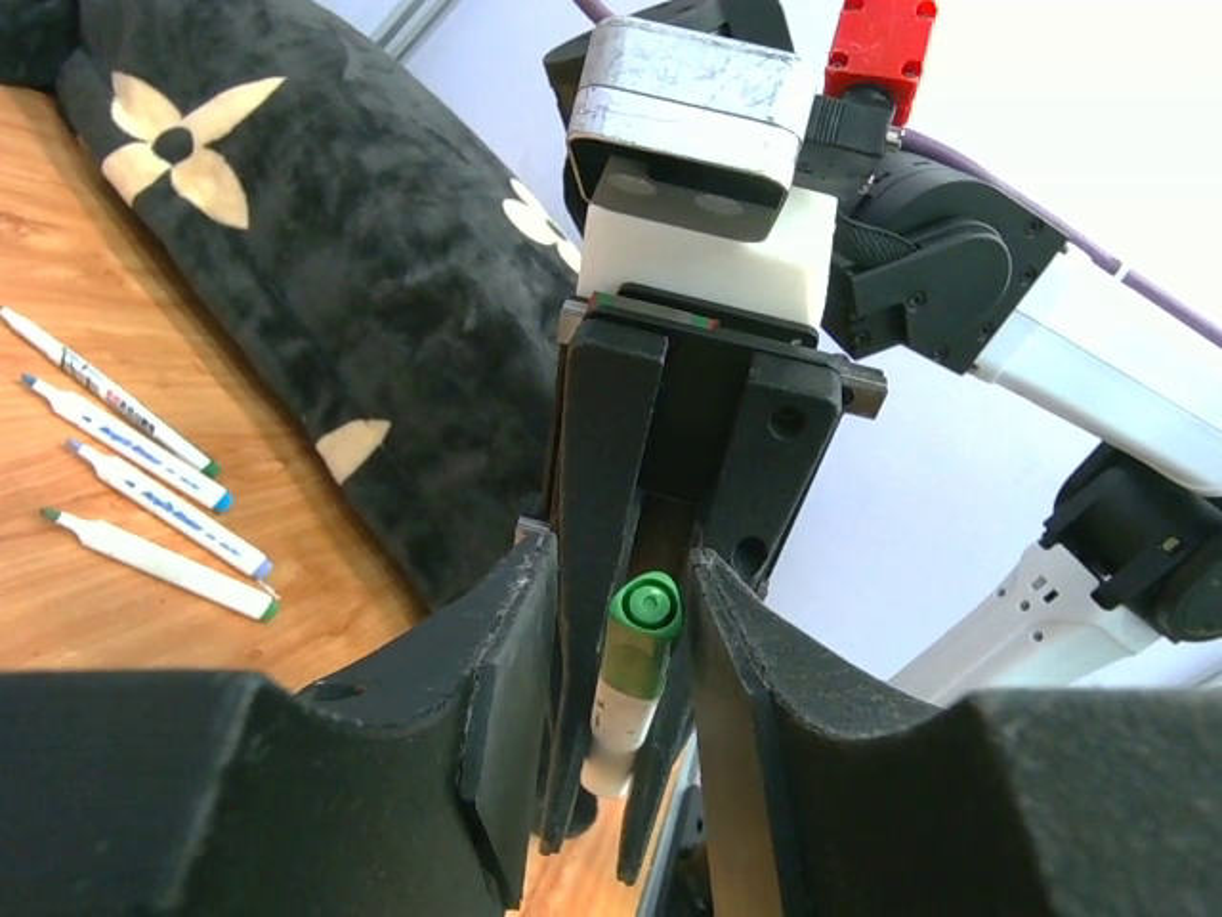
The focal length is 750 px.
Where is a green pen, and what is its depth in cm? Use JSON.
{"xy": [646, 610], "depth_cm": 14.2}
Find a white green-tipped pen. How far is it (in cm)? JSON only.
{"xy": [100, 535], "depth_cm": 33.2}
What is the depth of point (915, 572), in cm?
74.4
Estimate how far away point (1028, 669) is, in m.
0.402
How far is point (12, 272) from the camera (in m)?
0.405
